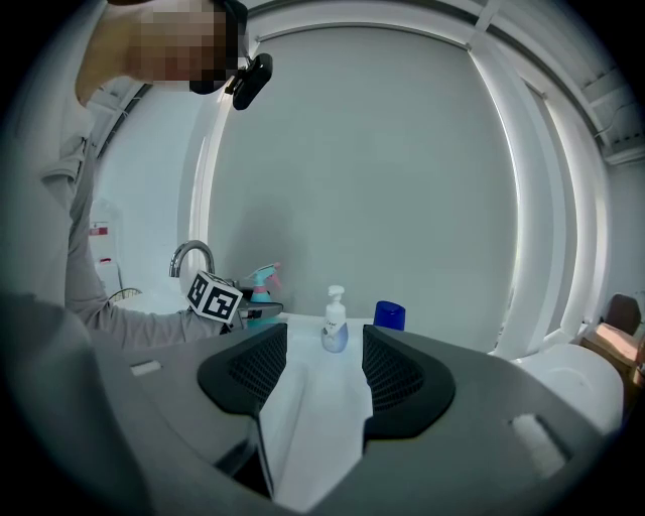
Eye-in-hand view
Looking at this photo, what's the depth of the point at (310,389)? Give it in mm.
261
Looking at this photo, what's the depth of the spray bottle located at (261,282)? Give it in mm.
350
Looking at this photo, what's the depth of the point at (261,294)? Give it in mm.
347
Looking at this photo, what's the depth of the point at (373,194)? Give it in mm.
512
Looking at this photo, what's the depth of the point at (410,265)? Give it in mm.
515
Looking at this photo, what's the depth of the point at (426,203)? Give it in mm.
487
